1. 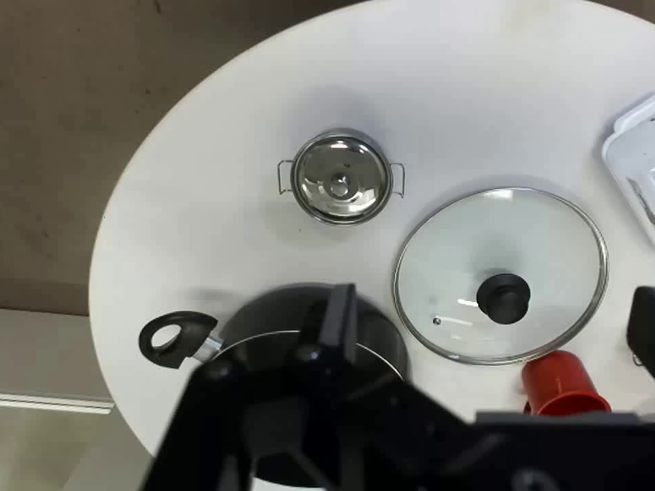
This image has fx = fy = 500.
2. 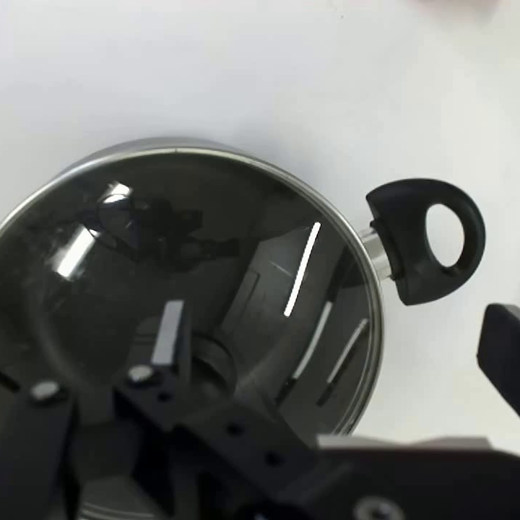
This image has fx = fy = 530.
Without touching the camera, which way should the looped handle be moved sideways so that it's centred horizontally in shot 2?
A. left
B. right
A.
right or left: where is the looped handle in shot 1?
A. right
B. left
B.
